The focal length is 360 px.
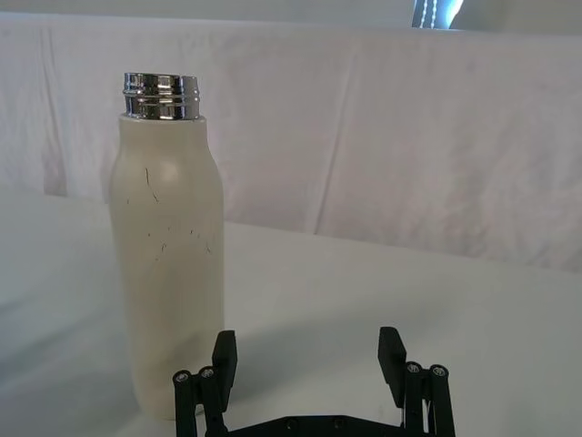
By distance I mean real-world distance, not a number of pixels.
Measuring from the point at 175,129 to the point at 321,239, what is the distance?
1.311 feet

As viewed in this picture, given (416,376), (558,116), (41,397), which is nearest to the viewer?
(416,376)

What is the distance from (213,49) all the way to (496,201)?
0.503 m

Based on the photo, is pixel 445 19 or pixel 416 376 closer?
pixel 416 376

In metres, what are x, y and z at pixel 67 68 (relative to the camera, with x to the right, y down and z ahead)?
(-0.406, -0.279, 0.636)

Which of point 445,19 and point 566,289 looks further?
point 445,19

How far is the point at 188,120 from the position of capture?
18.3 centimetres

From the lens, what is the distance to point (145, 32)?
58.4 cm

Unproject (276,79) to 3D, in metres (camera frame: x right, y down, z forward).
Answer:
(-0.027, -0.223, 0.552)

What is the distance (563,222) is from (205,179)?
57.4cm

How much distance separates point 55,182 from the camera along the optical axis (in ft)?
2.382

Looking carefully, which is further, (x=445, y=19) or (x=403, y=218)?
(x=445, y=19)

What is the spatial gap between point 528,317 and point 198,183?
38.8 cm

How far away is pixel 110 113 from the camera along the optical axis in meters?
0.647

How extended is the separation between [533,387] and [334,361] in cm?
16.6

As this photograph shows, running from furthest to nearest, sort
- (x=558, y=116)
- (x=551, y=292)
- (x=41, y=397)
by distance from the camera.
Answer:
(x=558, y=116), (x=551, y=292), (x=41, y=397)

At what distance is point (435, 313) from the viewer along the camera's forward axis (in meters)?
0.388

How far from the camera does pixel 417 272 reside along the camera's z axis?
0.473 m

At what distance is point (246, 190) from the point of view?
621 millimetres

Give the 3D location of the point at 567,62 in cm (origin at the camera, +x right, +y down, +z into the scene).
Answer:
(36.4, -21.6, 47.3)

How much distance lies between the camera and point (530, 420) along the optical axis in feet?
0.873

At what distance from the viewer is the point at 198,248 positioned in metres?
0.202

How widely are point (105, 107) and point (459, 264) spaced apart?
0.651 metres
